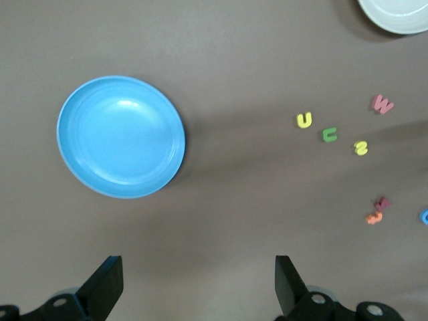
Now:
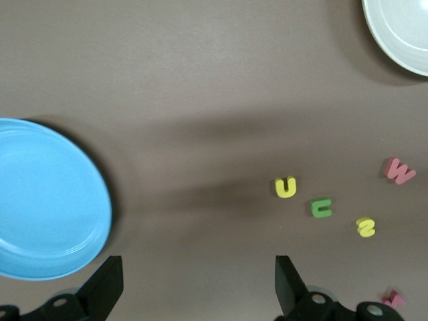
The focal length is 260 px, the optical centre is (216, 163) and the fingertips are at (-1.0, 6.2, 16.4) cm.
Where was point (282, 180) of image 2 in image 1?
[301, 115]
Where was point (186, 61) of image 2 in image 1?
[234, 31]
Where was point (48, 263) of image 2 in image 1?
[134, 187]
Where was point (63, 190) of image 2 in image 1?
[148, 129]
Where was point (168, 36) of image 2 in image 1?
[221, 13]
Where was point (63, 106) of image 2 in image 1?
[149, 67]
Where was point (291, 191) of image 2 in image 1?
[308, 123]
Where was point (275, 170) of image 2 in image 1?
[296, 108]
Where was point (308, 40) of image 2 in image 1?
[317, 12]
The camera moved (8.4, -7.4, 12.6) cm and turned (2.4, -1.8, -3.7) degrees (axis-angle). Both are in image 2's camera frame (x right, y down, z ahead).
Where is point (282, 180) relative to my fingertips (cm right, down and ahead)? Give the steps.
Same point in image 1: (301, 115)
Lens distortion: small
With the camera's turn undone = (301, 115) rotated by (-2.4, 1.8, 3.7) degrees = (312, 132)
Disparity in y = 132 - 180 = -48 px
Pixels from centre = 132 - 163 = -31 px
Depth = (focal length * move down - pixels from centre * move ahead) / disparity = (260 * (-7.4) - (-31) * 12.6) / (-48) = (-1924 - (-390.6)) / (-48) = -1533.4 / (-48) = 31.9 cm
Right of the camera = (x - centre x) * depth / focal length = (282 - 216) * 31.9 / 260 = 8.1 cm
Down from the camera = (y - centre y) * depth / focal length = (180 - 163) * 31.9 / 260 = 2.1 cm
Offset = (right, down, depth) - fingertips = (8.1, 2.1, 31.9) - (-1.0, 6.2, 16.4) = (9.1, -4.1, 15.5) cm
Would the fingertips close on that exact spot? no
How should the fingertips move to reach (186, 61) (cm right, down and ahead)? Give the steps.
Same point in image 1: (234, 31)
Lens distortion: small
With the camera's turn undone = (234, 31) rotated by (-2.4, 1.8, 3.7) degrees = (250, 46)
Disparity in x = 250 - 186 = 64 px
Pixels from centre = 250 - 216 = 34 px
Depth = (focal length * move right - pixels from centre * move ahead) / disparity = (260 * 8.4 - 34 * 12.6) / 64 = (2184 - 428.4) / 64 = 1755.6 / 64 = 27.4 cm
Right of the camera = (x - centre x) * depth / focal length = (186 - 216) * 27.4 / 260 = -3.2 cm
Down from the camera = (y - centre y) * depth / focal length = (61 - 163) * 27.4 / 260 = -10.7 cm
Offset = (right, down, depth) - fingertips = (-3.2, -10.7, 27.4) - (-1.0, 6.2, 16.4) = (-2.2, -16.9, 11.0) cm
Would the fingertips close on that exact spot? no
